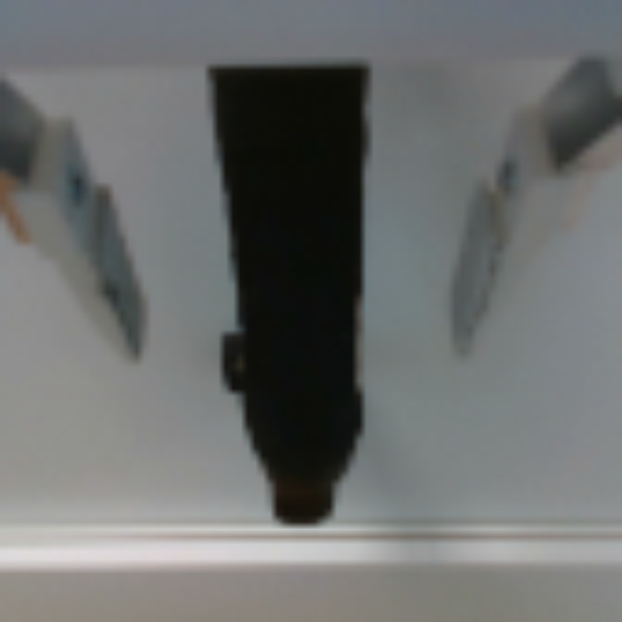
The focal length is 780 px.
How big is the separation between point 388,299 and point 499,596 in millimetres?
224

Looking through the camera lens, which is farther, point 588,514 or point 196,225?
point 588,514

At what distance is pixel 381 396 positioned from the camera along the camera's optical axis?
415mm

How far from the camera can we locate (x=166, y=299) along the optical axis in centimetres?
36.7

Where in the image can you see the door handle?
(292,262)

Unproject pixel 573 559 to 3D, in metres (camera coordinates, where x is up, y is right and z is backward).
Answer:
(-0.153, 0.157, -0.485)

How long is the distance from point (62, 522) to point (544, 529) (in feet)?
0.96

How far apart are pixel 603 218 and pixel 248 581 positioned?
0.29 meters

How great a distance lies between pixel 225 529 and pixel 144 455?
77 millimetres

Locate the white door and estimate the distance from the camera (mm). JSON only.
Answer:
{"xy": [410, 462], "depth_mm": 451}

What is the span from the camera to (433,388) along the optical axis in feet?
1.35

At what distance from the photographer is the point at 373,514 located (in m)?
0.48

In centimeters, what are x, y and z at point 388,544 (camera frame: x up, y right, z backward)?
(-14.3, 4.3, -48.0)

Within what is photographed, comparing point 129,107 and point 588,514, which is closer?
point 129,107

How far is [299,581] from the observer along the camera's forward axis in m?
0.47

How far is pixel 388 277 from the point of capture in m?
0.36

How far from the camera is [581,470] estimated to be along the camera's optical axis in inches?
18.02

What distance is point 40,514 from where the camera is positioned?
46.4 centimetres
